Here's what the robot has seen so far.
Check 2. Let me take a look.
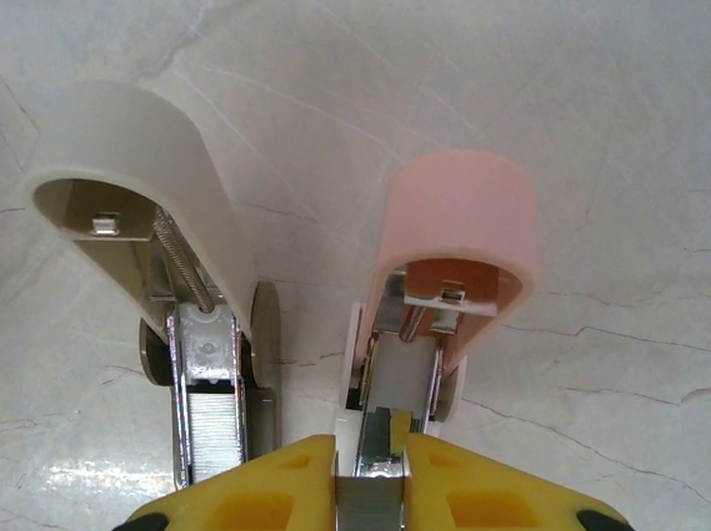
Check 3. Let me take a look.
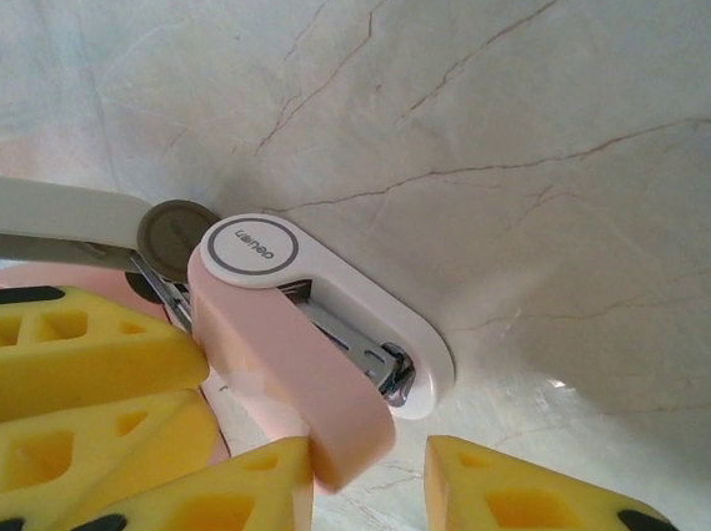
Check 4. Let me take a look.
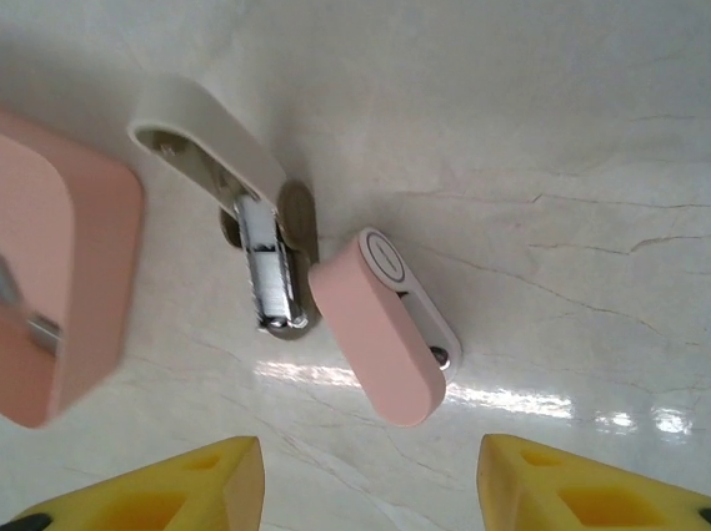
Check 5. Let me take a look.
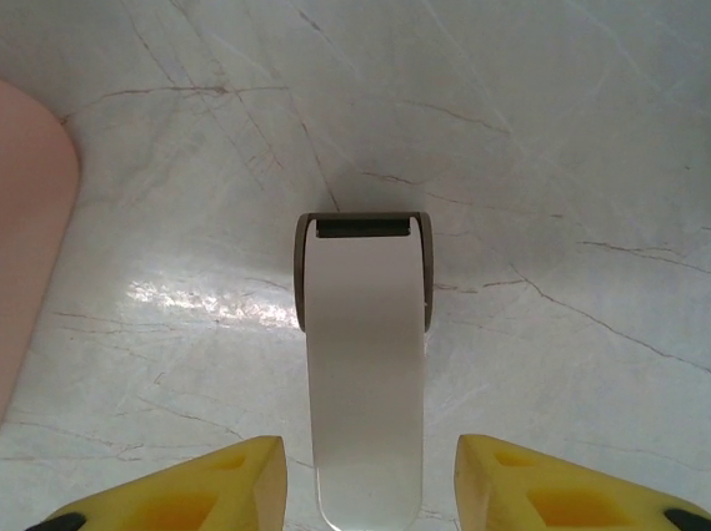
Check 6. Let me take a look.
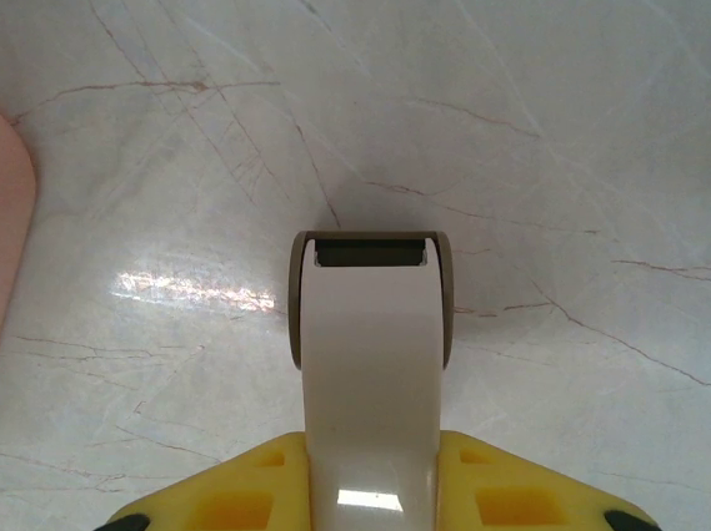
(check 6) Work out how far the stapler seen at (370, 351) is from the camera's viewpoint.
7.6 cm
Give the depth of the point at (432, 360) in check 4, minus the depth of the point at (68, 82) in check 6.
7.3 cm
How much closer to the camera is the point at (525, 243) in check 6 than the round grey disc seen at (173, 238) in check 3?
4.1 cm
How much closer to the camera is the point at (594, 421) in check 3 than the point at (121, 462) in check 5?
6.2 cm
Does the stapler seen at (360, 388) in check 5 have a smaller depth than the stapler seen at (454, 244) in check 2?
No
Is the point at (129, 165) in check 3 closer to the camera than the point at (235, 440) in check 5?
No
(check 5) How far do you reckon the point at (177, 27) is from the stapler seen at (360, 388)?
8.1 cm
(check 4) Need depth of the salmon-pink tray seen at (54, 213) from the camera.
24.4 cm
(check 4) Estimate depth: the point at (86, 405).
27.3 cm
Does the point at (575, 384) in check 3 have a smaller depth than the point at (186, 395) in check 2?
Yes
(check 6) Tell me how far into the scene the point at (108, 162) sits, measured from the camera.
9.5 cm
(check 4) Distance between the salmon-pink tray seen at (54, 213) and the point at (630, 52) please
25.5 cm
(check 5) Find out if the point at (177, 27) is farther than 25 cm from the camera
No
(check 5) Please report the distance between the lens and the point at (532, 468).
7.3 cm
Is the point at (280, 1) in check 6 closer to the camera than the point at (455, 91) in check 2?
Yes
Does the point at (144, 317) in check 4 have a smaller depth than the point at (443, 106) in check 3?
No
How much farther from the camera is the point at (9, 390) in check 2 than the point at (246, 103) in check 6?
4.5 cm
